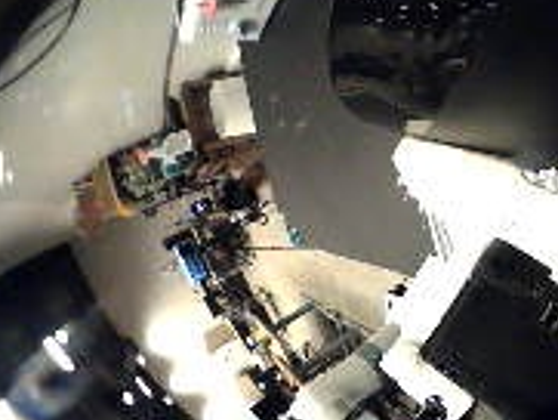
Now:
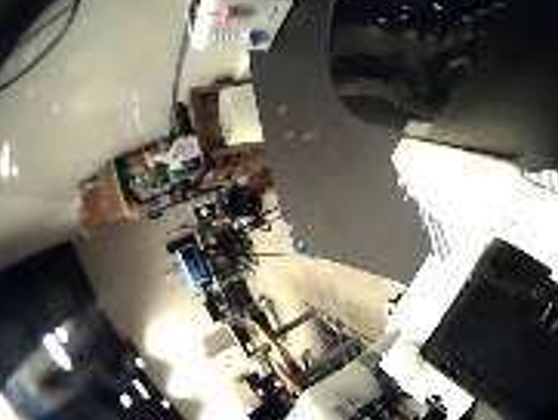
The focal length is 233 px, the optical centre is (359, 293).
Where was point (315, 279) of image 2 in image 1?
[315, 272]
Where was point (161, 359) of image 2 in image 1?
[162, 356]
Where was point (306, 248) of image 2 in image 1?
[304, 242]
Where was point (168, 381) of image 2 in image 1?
[169, 377]
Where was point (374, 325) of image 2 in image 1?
[374, 317]
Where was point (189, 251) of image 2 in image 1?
[186, 247]
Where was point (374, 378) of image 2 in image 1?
[374, 371]
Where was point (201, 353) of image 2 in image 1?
[202, 348]
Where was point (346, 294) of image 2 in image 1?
[346, 286]
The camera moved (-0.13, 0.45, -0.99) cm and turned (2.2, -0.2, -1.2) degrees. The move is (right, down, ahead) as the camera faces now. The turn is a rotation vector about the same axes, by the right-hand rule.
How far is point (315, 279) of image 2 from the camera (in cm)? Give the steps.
Match in image 1: (315, 272)
Lens distortion: small
Corrected for the turn = (315, 272) rotated by (-2.2, 0.2, 1.2) degrees = (316, 280)
Disparity in x = 316 − 315 = 1 px, too small to triangulate
Estimated depth ≈ 254.6 cm
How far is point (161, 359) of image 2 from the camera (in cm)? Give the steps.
Match in image 1: (162, 356)
Lens distortion: too large to triangulate
Estimated depth ≈ 461.2 cm
